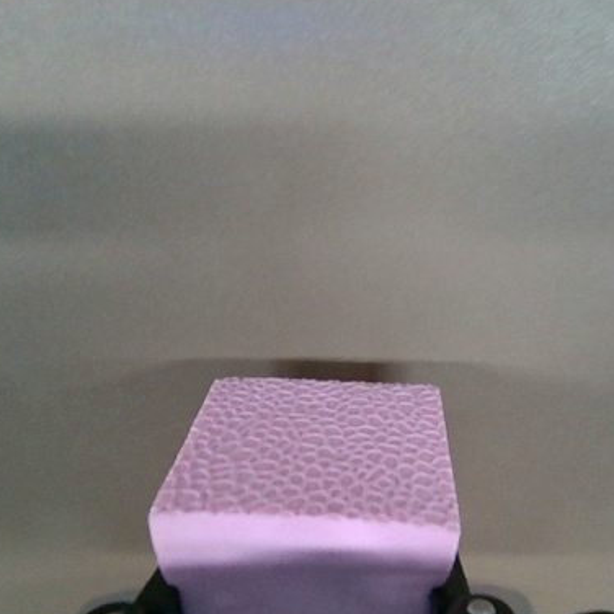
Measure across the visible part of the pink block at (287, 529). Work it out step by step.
Real size: about 5.8 cm
Edges: (151, 529), (458, 529)
Size in the image = 458 - 151 = 307 px
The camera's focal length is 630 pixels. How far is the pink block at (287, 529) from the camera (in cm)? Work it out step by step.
Distance from the camera = focal length * real size / size in the image = 630 * 5.8 / 307 = 11.9 cm
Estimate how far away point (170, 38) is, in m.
0.162
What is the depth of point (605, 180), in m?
0.173
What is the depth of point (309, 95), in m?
0.166
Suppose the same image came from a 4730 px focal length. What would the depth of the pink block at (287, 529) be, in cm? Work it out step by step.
Distance from the camera = focal length * real size / size in the image = 4730 * 5.8 / 307 = 89.4 cm
